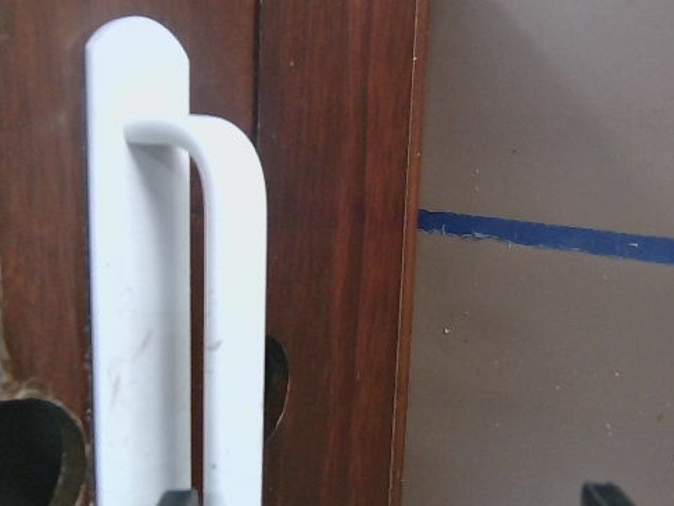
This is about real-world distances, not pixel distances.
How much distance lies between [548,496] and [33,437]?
0.684 ft

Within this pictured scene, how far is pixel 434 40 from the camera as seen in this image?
27.9 centimetres

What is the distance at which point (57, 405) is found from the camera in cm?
14.3

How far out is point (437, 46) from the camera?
278 millimetres

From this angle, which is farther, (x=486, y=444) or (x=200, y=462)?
(x=486, y=444)

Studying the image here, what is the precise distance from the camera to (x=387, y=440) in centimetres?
28.7

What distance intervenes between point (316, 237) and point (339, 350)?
47 millimetres

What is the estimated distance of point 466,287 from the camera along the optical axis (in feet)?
0.918

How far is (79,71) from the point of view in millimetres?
139

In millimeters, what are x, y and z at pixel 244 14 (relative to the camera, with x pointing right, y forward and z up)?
(-26, 181, 66)

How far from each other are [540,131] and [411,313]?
0.317 feet

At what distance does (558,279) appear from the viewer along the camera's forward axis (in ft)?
0.846

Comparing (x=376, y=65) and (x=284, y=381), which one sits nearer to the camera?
(x=284, y=381)

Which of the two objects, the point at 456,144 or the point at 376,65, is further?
the point at 456,144

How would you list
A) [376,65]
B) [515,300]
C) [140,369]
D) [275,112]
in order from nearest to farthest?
[140,369], [275,112], [376,65], [515,300]

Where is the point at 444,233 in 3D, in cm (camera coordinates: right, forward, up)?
(4.7, 28.4, 0.8)

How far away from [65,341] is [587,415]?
0.201 m

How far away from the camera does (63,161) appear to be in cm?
13.8

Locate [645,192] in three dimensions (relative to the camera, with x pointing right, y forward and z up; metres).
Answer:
(0.114, 0.238, 0.022)

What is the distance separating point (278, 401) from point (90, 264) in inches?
3.64

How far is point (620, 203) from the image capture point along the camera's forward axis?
24.3 cm

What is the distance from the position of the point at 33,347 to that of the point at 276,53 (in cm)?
10.9

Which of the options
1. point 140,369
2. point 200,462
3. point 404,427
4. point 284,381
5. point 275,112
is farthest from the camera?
point 404,427
